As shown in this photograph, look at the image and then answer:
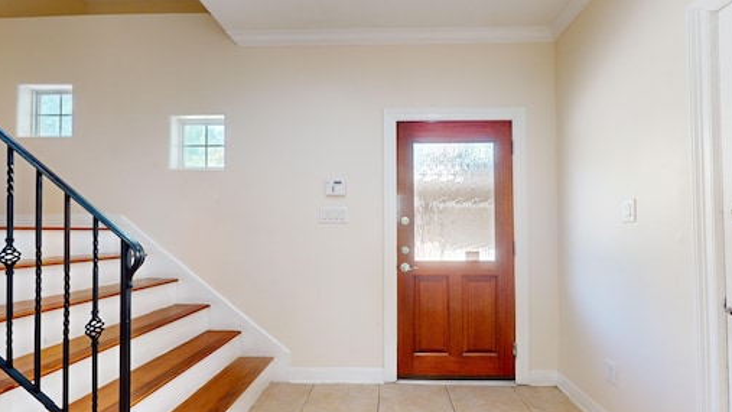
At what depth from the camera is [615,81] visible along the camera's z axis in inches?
76.8

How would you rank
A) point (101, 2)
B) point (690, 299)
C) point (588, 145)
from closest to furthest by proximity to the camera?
point (690, 299) < point (588, 145) < point (101, 2)

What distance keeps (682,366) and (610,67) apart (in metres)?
1.59

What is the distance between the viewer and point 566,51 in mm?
2525

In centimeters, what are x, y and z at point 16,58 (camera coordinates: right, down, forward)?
(-276, -116, 305)

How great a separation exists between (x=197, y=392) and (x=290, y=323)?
786mm

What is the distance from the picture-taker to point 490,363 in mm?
2582

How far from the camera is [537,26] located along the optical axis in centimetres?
265

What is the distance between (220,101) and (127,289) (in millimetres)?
1914

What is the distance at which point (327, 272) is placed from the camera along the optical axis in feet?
8.98

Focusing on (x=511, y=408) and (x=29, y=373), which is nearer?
(x=29, y=373)

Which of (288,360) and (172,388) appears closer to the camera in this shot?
(172,388)

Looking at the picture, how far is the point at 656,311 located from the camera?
161 cm

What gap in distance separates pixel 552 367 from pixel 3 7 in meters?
5.22

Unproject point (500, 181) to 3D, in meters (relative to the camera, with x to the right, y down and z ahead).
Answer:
(1.03, -0.18, 2.69)

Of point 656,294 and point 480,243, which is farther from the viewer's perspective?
point 480,243

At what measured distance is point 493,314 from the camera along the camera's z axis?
2.61m

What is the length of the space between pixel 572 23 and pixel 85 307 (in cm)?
345

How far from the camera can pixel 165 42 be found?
2.97m

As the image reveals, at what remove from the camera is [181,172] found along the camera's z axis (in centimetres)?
289

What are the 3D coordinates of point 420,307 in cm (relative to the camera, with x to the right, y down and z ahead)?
(42, 77, 266)

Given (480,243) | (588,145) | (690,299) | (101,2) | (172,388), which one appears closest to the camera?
(690,299)

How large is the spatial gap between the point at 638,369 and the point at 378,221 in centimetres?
179
